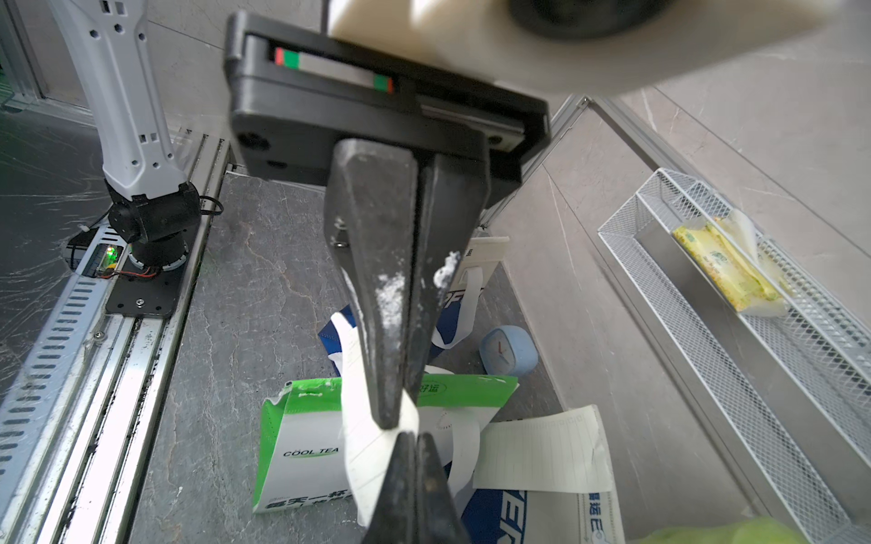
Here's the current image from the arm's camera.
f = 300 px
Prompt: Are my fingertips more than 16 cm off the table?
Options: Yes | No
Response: Yes

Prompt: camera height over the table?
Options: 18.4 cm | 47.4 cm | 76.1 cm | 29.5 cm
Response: 47.4 cm

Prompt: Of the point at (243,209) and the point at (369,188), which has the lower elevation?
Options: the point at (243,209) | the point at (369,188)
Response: the point at (243,209)

